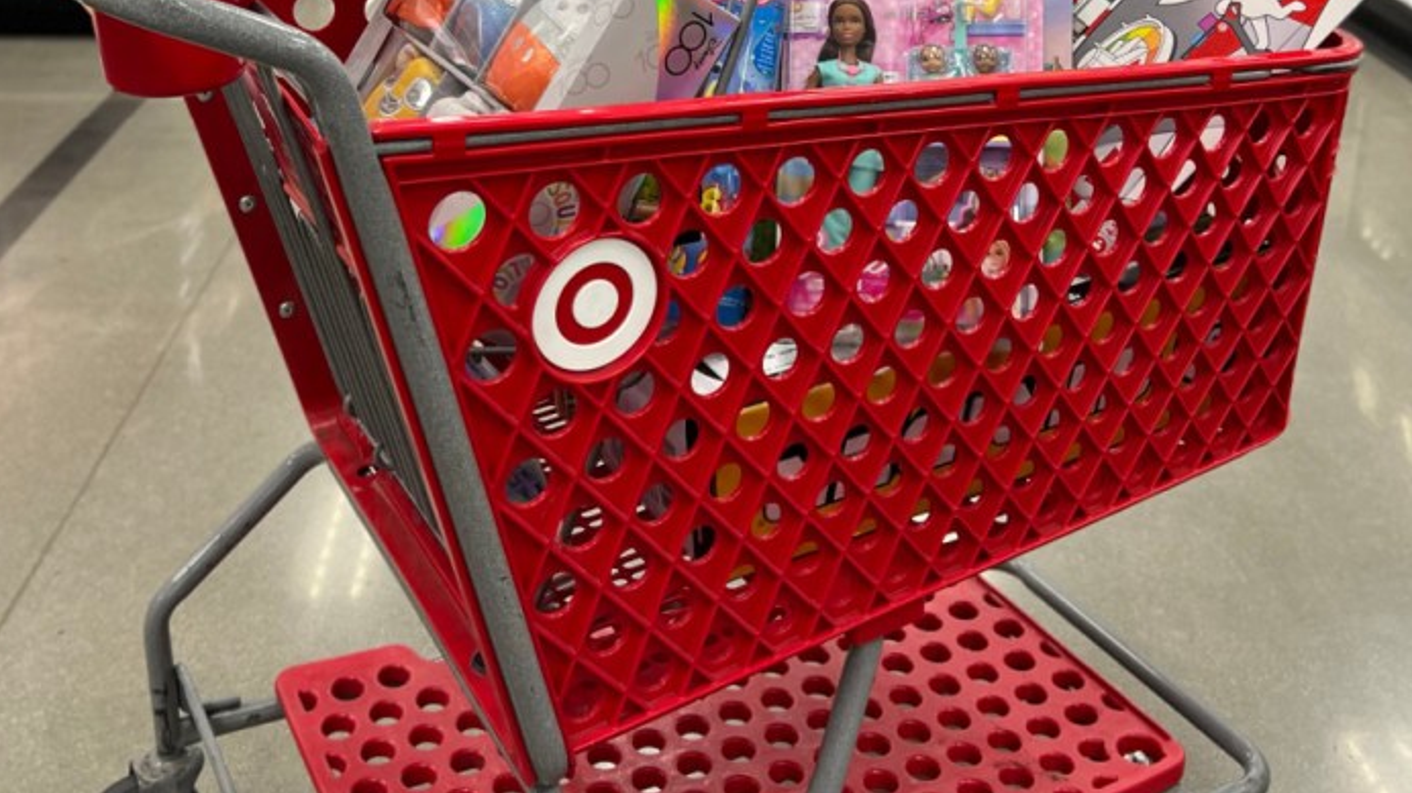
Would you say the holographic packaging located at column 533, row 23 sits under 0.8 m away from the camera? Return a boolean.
false

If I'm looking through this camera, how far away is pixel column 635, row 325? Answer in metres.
1.75 m

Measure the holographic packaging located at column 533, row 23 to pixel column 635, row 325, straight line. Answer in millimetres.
279 mm

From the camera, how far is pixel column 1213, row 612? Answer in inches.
114 in

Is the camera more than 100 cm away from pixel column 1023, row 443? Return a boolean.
true

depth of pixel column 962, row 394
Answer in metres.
1.93 m

